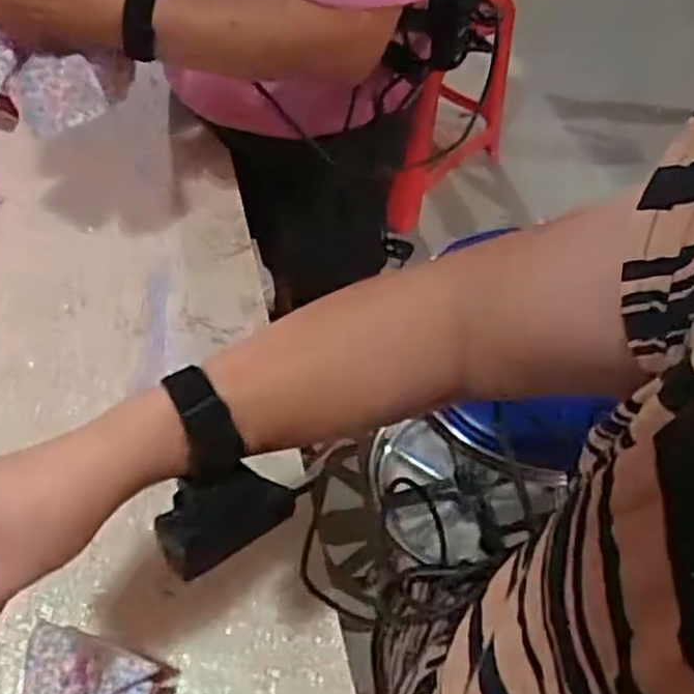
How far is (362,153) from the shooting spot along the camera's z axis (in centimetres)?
89.2

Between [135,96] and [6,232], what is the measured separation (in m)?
0.235

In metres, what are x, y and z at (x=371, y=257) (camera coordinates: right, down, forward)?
(0.031, -0.121, 1.030)

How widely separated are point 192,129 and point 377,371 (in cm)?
53.5

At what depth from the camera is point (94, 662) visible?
523 millimetres

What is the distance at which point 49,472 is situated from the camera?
362mm

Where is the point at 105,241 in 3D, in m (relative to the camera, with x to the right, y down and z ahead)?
(-0.246, -0.107, 0.760)

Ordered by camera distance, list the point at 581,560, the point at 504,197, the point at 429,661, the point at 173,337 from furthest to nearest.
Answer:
the point at 504,197 > the point at 173,337 > the point at 429,661 > the point at 581,560

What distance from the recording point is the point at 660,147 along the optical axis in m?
1.805

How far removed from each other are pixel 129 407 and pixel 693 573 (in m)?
0.254

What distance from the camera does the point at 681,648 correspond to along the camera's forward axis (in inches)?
9.14

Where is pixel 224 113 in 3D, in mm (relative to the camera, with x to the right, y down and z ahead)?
(-123, -234, 749)

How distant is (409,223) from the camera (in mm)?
1697

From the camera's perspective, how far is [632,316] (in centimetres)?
28.7

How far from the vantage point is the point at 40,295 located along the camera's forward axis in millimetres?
729

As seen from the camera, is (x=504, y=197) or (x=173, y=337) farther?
(x=504, y=197)

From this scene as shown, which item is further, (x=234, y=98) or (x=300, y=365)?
(x=234, y=98)

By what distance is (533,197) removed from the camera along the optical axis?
1739 millimetres

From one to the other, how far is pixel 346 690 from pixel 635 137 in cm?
155.3

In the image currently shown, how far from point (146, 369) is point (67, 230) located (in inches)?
7.33

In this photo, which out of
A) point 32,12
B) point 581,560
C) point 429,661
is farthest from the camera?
point 32,12

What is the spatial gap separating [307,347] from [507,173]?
4.711 feet

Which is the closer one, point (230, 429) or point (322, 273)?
point (230, 429)
